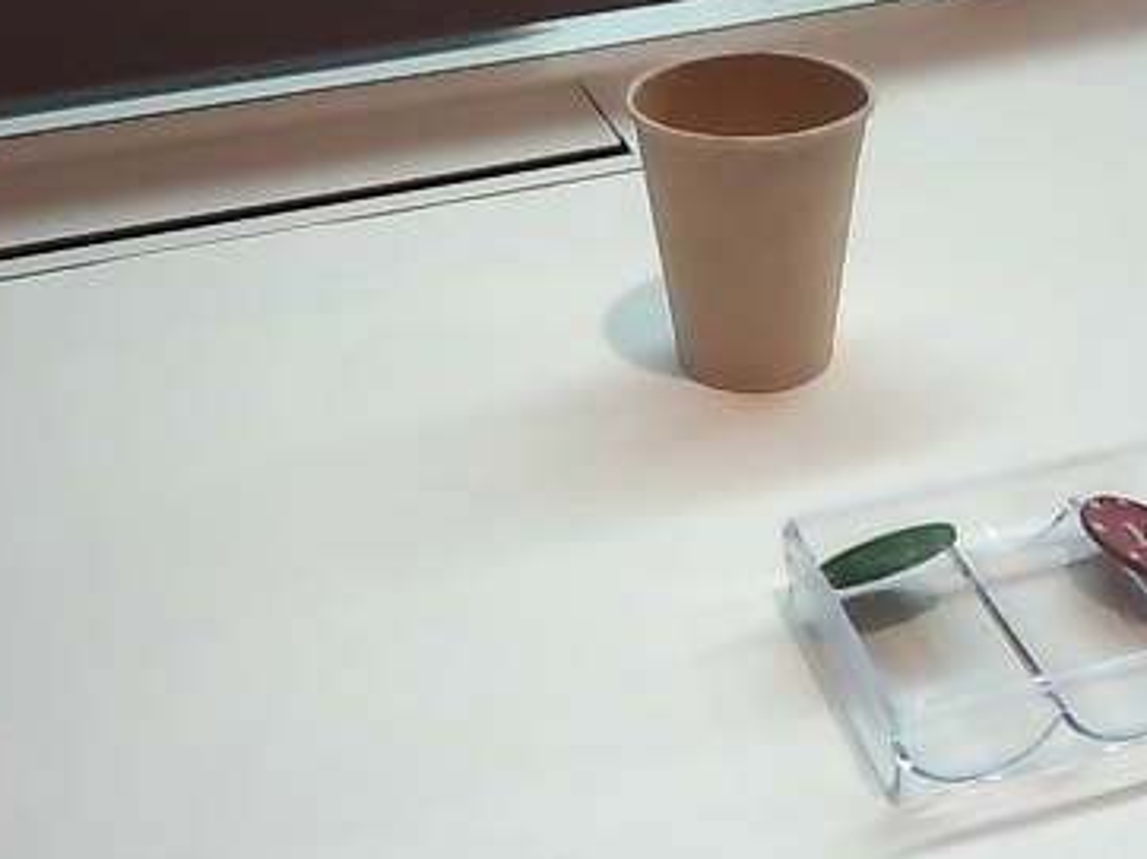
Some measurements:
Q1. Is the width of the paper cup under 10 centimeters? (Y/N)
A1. Y

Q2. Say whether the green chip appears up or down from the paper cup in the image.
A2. Down

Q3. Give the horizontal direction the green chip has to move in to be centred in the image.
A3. Left

